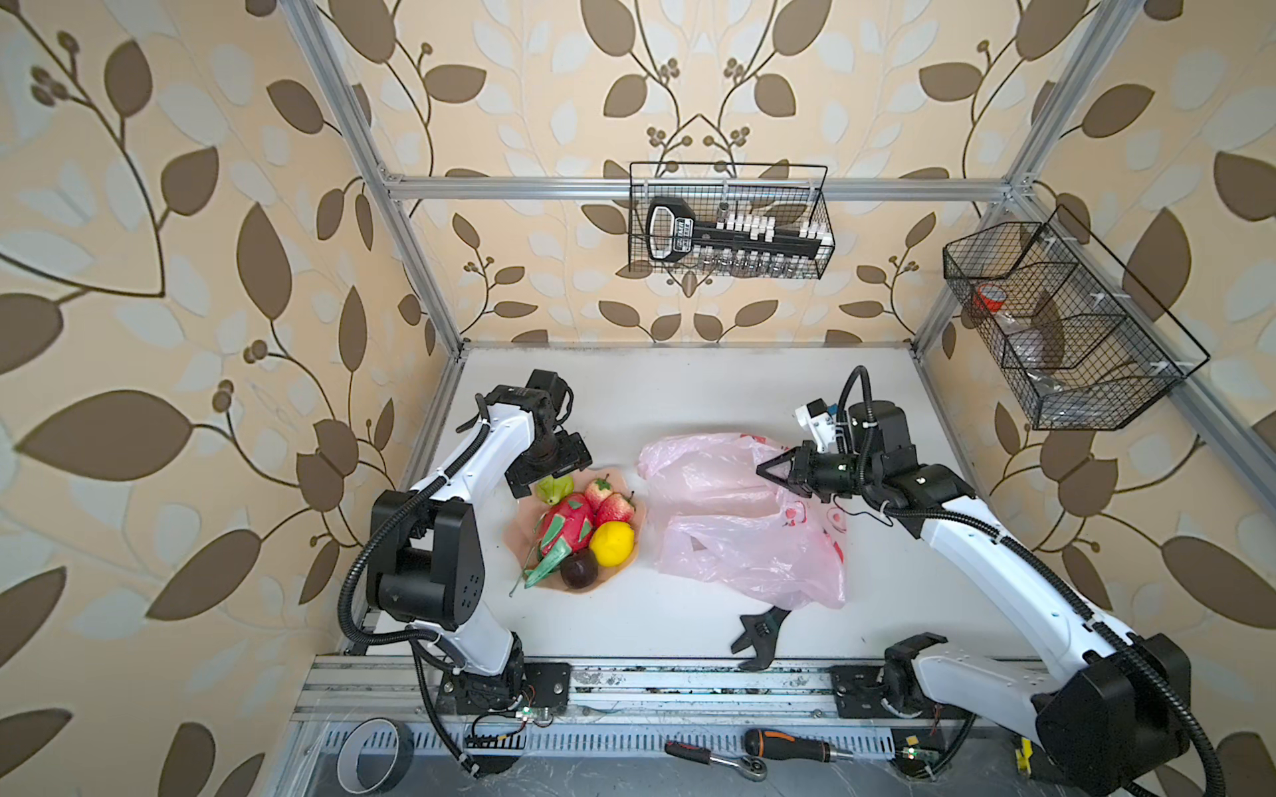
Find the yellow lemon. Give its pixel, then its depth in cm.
(612, 544), 82.6 cm
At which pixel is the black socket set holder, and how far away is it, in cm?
(674, 233), 85.5 cm
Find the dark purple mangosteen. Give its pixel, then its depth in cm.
(579, 569), 78.4 cm
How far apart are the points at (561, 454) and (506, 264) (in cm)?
51.7
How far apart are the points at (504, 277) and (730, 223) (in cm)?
54.7
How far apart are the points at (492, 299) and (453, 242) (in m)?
0.162
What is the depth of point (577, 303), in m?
1.164
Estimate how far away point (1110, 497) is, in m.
0.746
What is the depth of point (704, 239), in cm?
86.5
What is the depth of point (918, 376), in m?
1.165
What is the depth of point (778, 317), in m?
1.195
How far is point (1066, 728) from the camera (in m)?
0.422
